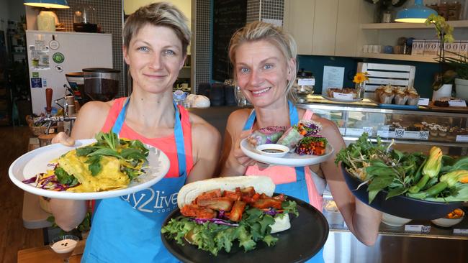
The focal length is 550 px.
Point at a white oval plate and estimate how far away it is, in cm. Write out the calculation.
Location: (57, 150)
Edges: (8, 172), (165, 173)
Size in pixels = √((165 - 8)² + (173 - 172)²) = 157 px
Physical size ≈ 28.9 cm
Distance from the camera = focal length · physical size / size in pixels = 550 · 28.9 / 157 = 101.2 cm
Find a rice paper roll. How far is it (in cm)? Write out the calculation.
Location: (266, 135)
Edges: (248, 141), (285, 129)
Size in pixels = √((285 - 248)² + (141 - 129)²) = 39 px
Physical size ≈ 8.9 cm
Distance from the camera = focal length · physical size / size in pixels = 550 · 8.9 / 39 = 125.5 cm
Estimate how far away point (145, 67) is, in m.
1.138
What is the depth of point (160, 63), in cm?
113.2
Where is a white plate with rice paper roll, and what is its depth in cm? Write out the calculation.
Location: (291, 141)
Edges: (240, 146), (330, 144)
Size in pixels = √((330 - 240)² + (146 - 144)²) = 90 px
Physical size ≈ 19.2 cm
Distance from the camera = focal length · physical size / size in pixels = 550 · 19.2 / 90 = 117.3 cm
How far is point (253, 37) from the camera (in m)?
1.280
